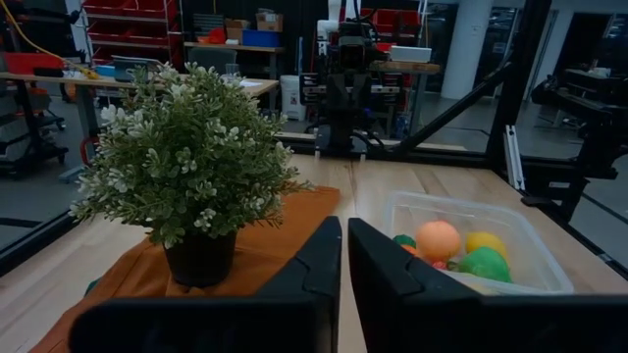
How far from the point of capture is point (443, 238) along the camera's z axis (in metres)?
0.388

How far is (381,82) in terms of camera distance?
581 mm

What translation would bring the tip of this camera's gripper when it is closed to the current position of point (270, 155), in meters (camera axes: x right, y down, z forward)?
(-0.050, -0.040, 0.170)

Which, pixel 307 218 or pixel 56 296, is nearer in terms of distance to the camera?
pixel 56 296

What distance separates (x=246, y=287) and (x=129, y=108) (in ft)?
0.677

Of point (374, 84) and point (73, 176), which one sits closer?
point (374, 84)

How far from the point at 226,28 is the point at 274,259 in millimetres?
5005

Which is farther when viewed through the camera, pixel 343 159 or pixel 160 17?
pixel 160 17

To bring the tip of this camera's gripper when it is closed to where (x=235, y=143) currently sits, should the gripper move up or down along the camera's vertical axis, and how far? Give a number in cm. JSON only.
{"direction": "up", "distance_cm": 4.8}

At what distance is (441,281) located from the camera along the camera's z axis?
0.062 metres

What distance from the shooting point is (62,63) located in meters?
2.394

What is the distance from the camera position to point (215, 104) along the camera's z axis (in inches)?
10.04

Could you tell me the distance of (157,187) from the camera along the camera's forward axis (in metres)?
0.242

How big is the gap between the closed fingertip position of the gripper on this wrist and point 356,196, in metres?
0.470

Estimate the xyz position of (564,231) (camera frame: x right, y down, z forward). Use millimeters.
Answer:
(397, 83, 502)

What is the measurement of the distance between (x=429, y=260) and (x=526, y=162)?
541 millimetres

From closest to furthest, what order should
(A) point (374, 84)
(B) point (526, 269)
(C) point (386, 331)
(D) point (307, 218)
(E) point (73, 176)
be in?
(C) point (386, 331)
(B) point (526, 269)
(D) point (307, 218)
(A) point (374, 84)
(E) point (73, 176)

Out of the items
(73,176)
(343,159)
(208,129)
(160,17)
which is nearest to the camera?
(208,129)

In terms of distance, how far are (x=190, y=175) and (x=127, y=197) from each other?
1.96 inches

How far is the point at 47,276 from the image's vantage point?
13.60 inches

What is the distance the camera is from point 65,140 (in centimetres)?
327.4

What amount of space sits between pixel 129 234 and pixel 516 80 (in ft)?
2.589

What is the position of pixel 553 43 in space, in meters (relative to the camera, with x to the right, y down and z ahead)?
(3.488, -2.000, 4.610)

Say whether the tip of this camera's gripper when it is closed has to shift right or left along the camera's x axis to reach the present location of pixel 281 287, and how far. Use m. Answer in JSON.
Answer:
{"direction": "left", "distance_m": 0.017}

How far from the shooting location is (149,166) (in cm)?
23.5

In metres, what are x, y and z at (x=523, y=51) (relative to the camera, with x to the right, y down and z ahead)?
(0.435, -0.270, 0.660)

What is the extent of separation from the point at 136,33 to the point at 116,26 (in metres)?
0.298
